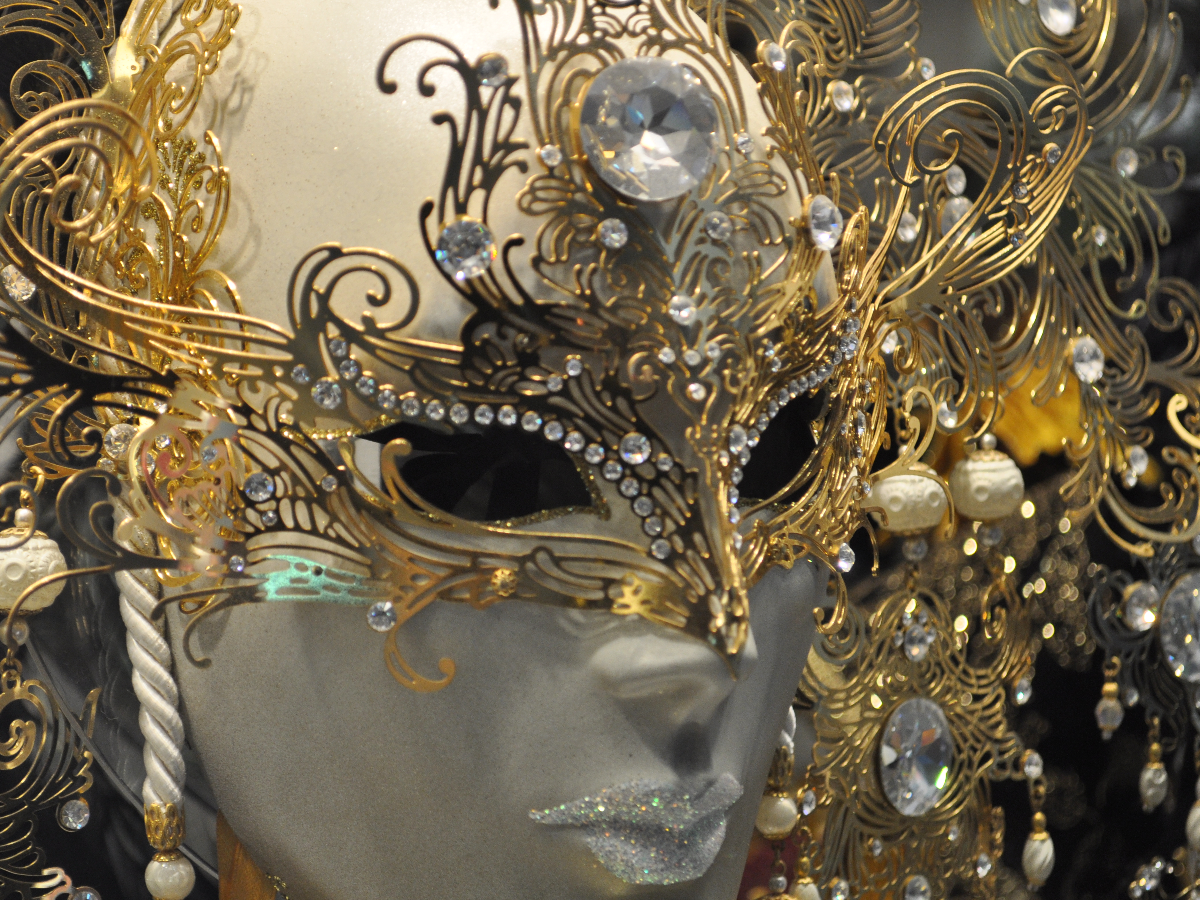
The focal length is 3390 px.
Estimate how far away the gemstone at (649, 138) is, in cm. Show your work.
Endpoints: (649, 57), (649, 200)
Real span ≈ 2.8 cm
Span in pixels = 200 − 57 = 143 px
Distance = focal length × real span / span in pixels = 3390 × 2.8 / 143 = 66.4 cm
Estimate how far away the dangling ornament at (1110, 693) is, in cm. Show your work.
Endpoints: (1109, 659), (1109, 740)
Real span ≈ 2.2 cm
Span in pixels = 740 − 659 = 81 px
Distance = focal length × real span / span in pixels = 3390 × 2.2 / 81 = 92.1 cm
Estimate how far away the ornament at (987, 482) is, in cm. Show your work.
Endpoints: (987, 433), (986, 521)
Real span ≈ 2.1 cm
Span in pixels = √((987 − 986)² + (521 − 433)²) = 88 px
Distance = focal length × real span / span in pixels = 3390 × 2.1 / 88 = 80.9 cm
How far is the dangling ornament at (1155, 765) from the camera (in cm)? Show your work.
Endpoints: (1153, 716), (1153, 810)
Real span ≈ 2.4 cm
Span in pixels = 810 − 716 = 94 px
Distance = focal length × real span / span in pixels = 3390 × 2.4 / 94 = 86.6 cm
